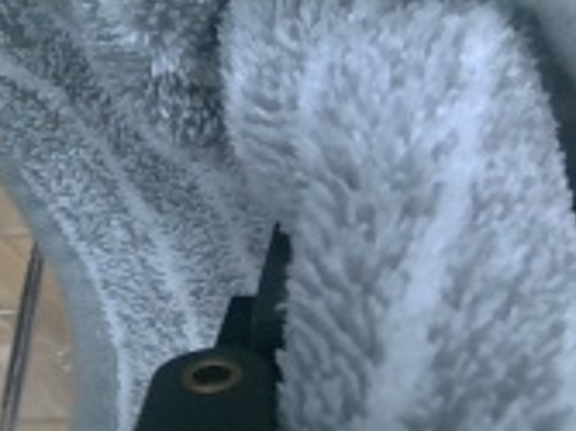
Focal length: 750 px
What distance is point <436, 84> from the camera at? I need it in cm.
Approx. 7.9 centimetres.
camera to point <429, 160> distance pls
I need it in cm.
Approx. 7.5 centimetres.
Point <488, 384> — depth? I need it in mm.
Approx. 66 millimetres.
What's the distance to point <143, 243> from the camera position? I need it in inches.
Approx. 5.4 inches.
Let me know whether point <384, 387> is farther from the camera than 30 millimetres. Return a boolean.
True
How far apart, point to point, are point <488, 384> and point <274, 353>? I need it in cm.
Approx. 2.4 centimetres.
